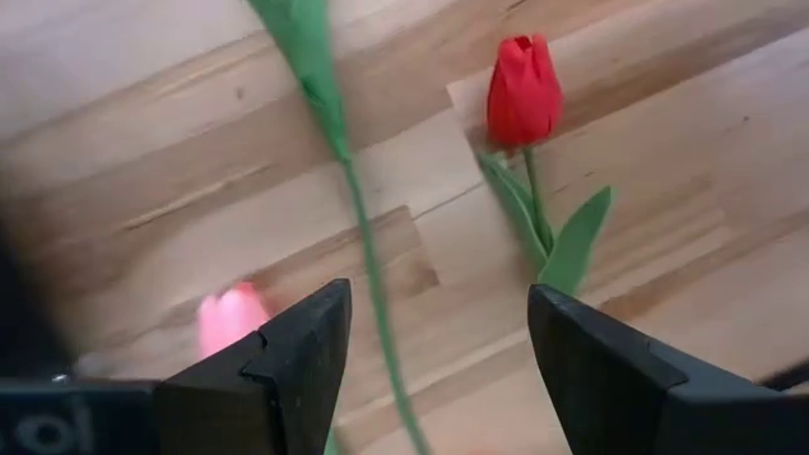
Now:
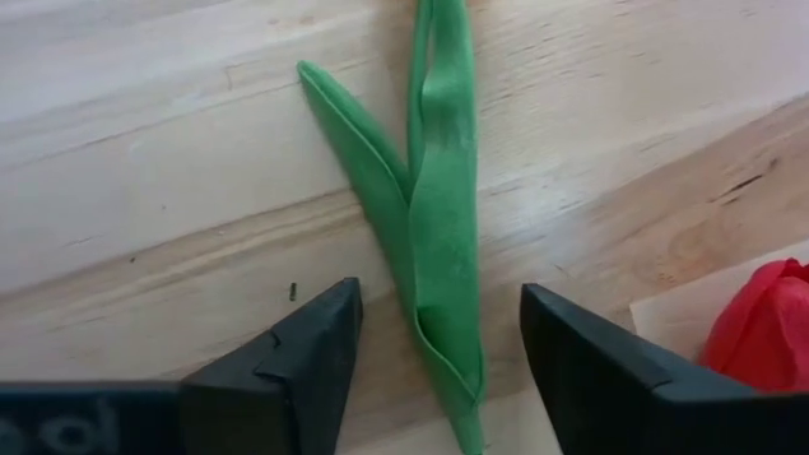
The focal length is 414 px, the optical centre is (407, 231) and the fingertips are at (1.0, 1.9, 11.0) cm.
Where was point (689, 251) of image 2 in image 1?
[483, 52]
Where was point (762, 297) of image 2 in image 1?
[498, 61]
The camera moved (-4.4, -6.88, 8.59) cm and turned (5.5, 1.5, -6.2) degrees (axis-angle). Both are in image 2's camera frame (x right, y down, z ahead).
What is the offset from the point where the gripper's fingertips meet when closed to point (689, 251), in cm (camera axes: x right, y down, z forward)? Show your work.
Match in image 1: (483, 52)
Lens distortion: small
Corrected for the turn = (483, 52) rotated by (-5.5, -1.5, 6.2) degrees = (485, 106)
Shift in x = 485 - 689 = -204 px
Pixels from centre = 485 - 407 = 78 px
Depth = (focal length × move right - pixels from centre × move ahead) / shift = (414 × (-4.4) - 78 × 8.59) / (-204) = (-1821.6 - 670.02) / (-204) = -2491.62 / (-204) = 12.2 cm
Right of the camera = (x - centre x) × depth / focal length = (689 - 407) × 12.2 / 414 = 8.3 cm
Down from the camera = (y - centre y) × depth / focal length = (251 - 231) × 12.2 / 414 = 0.6 cm
Offset = (right, down, depth) - fingertips = (8.3, 0.6, 12.2) - (1.0, 1.9, 11.0) = (7.3, -1.3, 1.2) cm
Between the fingers? no
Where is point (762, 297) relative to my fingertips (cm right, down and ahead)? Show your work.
Match in image 1: (498, 61)
Lens distortion: small
Corrected for the turn = (498, 61) rotated by (-5.5, -1.5, 6.2) degrees = (499, 116)
Shift in x = 499 - 762 = -263 px
Pixels from centre = 499 - 407 = 92 px
Depth = (focal length × move right - pixels from centre × move ahead) / shift = (414 × (-4.4) - 92 × 8.59) / (-263) = (-1821.6 - 790.28) / (-263) = -2611.88 / (-263) = 9.9 cm
Right of the camera = (x - centre x) × depth / focal length = (762 - 407) × 9.9 / 414 = 8.5 cm
Down from the camera = (y - centre y) × depth / focal length = (297 - 231) × 9.9 / 414 = 1.6 cm
Offset = (right, down, depth) - fingertips = (8.5, 1.6, 9.9) - (1.0, 1.9, 11.0) = (7.5, -0.3, -1.1) cm
Between the fingers? no
